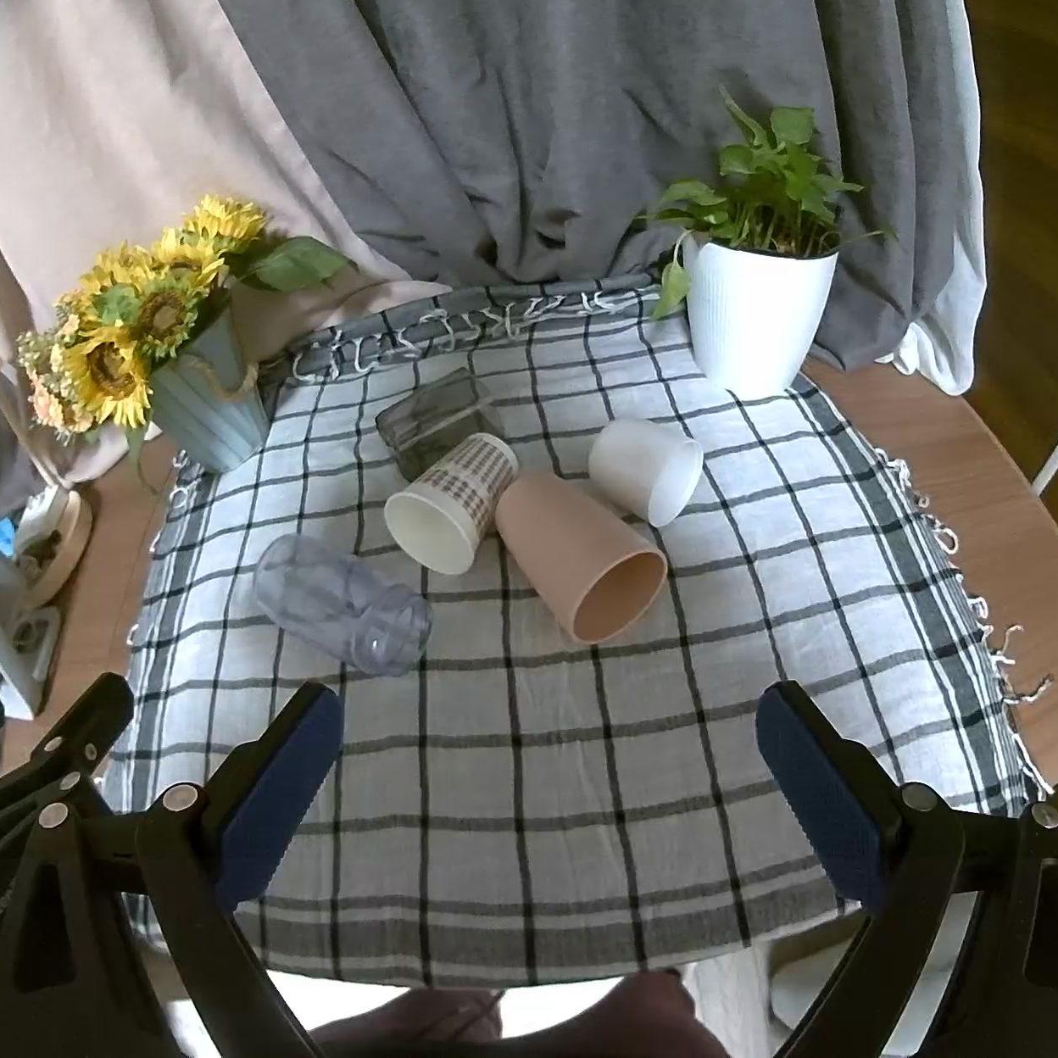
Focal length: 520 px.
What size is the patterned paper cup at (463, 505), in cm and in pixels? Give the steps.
Physical span ≈ 10.8 cm
Edges: (405, 551), (518, 464)
Span in the image = √((518 - 405)² + (551 - 464)²) = 143 px
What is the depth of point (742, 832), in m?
0.25
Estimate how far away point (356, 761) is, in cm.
30.3
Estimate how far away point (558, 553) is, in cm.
31.2
